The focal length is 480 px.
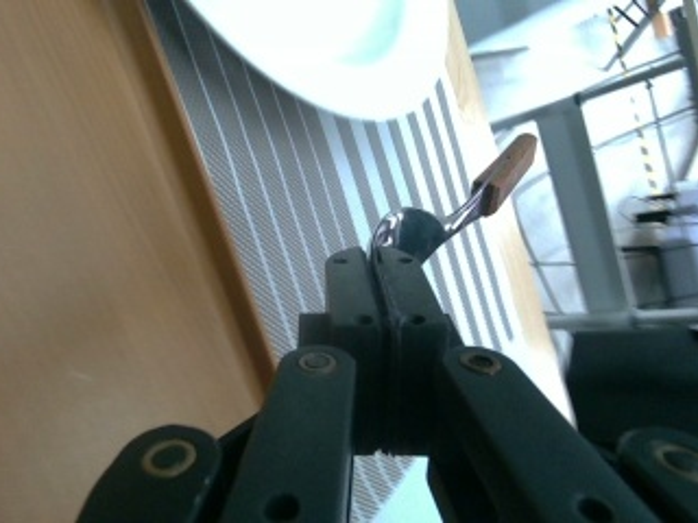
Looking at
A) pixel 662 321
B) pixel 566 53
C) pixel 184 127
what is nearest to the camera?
pixel 184 127

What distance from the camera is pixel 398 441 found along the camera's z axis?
0.084m

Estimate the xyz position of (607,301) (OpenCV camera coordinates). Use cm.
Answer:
(121.2, 19.0, 228.0)

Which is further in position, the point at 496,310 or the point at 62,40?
the point at 496,310

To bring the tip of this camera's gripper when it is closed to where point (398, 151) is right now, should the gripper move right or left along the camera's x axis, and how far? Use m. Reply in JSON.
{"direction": "right", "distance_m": 0.026}

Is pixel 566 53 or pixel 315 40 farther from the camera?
pixel 566 53

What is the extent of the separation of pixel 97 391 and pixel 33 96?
0.091m

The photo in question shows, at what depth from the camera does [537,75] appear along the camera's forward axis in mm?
2155

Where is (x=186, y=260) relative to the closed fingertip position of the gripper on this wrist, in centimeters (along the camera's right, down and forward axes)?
(-6.2, -0.7, 5.5)

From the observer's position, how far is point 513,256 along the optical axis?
1.370 ft

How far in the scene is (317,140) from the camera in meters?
0.230

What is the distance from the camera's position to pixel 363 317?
8.7 cm

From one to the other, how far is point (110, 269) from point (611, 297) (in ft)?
8.160

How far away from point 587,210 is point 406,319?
7.547 ft

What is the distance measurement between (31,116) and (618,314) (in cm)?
247.8

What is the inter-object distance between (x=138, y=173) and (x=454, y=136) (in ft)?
0.800

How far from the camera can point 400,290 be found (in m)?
0.096

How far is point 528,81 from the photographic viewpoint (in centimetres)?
211.1

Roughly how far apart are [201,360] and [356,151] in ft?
0.457

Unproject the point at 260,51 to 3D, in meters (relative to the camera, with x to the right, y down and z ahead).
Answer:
(-0.033, -0.078, 0.173)

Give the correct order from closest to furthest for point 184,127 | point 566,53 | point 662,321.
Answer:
point 184,127 < point 662,321 < point 566,53

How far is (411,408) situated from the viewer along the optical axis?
84 millimetres

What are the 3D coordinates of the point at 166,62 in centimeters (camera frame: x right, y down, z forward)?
(-6.4, -7.0, 16.4)

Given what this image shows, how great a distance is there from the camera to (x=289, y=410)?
6.2 cm

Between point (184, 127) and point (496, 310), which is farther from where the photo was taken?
point (496, 310)

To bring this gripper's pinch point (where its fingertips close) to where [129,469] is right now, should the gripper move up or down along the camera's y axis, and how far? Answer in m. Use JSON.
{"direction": "down", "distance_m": 0.018}

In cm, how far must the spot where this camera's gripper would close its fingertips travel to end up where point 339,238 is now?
12.3
